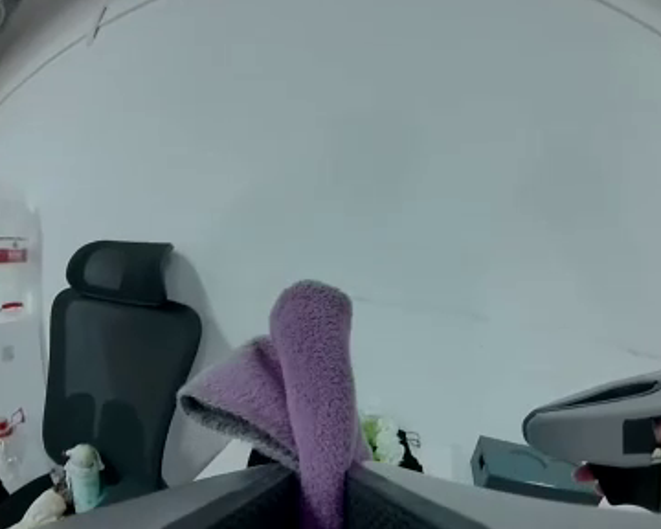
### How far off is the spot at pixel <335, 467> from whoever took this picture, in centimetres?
8 cm

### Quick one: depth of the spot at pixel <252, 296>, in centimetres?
66 cm

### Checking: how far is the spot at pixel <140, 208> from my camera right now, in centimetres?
74 cm

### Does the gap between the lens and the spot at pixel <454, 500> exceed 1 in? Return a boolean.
true

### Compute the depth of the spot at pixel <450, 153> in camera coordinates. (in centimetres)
62 cm

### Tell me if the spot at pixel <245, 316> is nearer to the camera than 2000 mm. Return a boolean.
true

